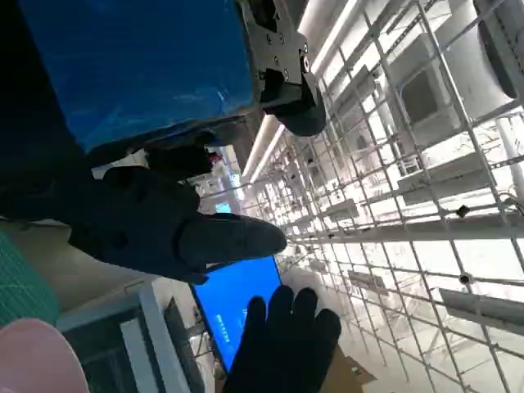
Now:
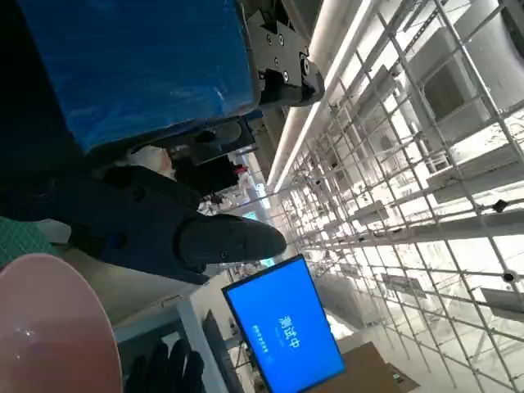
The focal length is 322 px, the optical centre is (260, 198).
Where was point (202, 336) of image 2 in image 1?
[163, 325]
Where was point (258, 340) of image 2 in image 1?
[220, 330]
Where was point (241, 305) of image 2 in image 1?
[206, 295]
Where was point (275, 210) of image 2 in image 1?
[249, 202]
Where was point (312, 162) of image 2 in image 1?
[289, 156]
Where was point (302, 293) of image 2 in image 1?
[268, 285]
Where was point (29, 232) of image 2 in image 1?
out of view
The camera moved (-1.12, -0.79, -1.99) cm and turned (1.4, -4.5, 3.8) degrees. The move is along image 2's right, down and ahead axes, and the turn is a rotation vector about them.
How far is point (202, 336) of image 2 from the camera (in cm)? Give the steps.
In image 1: (163, 325)
Lens distortion: small
With the camera's turn undone = (163, 325) rotated by (-1.4, 4.5, -3.8) degrees = (198, 337)
Disparity in x = 198 - 202 = -4 px, too small to triangulate
Depth ~ 102.4 cm
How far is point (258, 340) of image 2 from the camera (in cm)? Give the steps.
In image 1: (220, 330)
Lens distortion: small
With the camera's turn undone = (220, 330) rotated by (-1.4, 4.5, -3.8) degrees = (254, 340)
Disparity in x = 254 - 258 = -4 px, too small to triangulate
Depth ~ 118.5 cm
